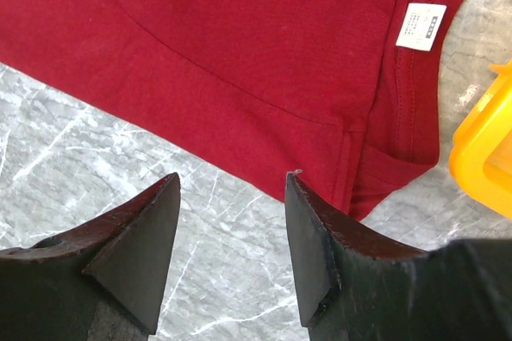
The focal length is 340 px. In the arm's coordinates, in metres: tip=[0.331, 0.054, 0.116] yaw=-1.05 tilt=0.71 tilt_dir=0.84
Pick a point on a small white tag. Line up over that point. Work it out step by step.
Small white tag: at (422, 17)
Where the gripper would land: (274, 136)
Offset right in the picture ≈ 0.091 m
Offset up in the picture ≈ 0.078 m
Picture right, in the arm's axes = (cos(yaw), sin(yaw)) = (cos(-1.05), sin(-1.05)) = (0.498, -0.867)
Picture up, in the arm's axes = (-sin(yaw), cos(yaw)) = (0.867, 0.498)
Move = offset right · picture right + offset up · picture up = 0.091 · (0.498, -0.867) + 0.078 · (0.867, 0.498) = (0.113, -0.040) m
Target = tip + move = (0.331, 0.054) + (0.113, -0.040) = (0.444, 0.014) m
Length of the move = √(0.113² + (-0.040)²) = 0.120 m
Lined up already (within 0.02 m)? 0.120 ≥ 0.02, so no
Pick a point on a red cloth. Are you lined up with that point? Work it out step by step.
Red cloth: at (246, 47)
Where the gripper would land: (274, 136)
Offset right in the picture ≈ -0.020 m
Offset up in the picture ≈ 0.062 m
Picture right, in the arm's axes = (cos(yaw), sin(yaw)) = (cos(-1.05), sin(-1.05)) = (0.498, -0.867)
Picture up, in the arm's axes = (-sin(yaw), cos(yaw)) = (0.867, 0.498)
Move = offset right · picture right + offset up · picture up = -0.020 · (0.498, -0.867) + 0.062 · (0.867, 0.498) = (0.044, 0.048) m
Target = tip + move = (0.331, 0.054) + (0.044, 0.048) = (0.375, 0.102) m
Length of the move = √(0.044² + 0.048²) = 0.065 m
Lined up (within 0.02 m)? 0.065 ≥ 0.02, so no
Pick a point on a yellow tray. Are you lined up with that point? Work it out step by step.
Yellow tray: at (480, 164)
Where the gripper would land: (274, 136)
Offset right in the picture ≈ 0.111 m
Offset up in the picture ≈ 0.004 m
Picture right, in the arm's axes = (cos(yaw), sin(yaw)) = (cos(-1.05), sin(-1.05)) = (0.498, -0.867)
Picture up, in the arm's axes = (-sin(yaw), cos(yaw)) = (0.867, 0.498)
Move = offset right · picture right + offset up · picture up = 0.111 · (0.498, -0.867) + 0.004 · (0.867, 0.498) = (0.059, -0.094) m
Target = tip + move = (0.331, 0.054) + (0.059, -0.094) = (0.390, -0.040) m
Length of the move = √(0.059² + (-0.094)²) = 0.111 m
Lined up (within 0.02 m)? 0.111 ≥ 0.02, so no
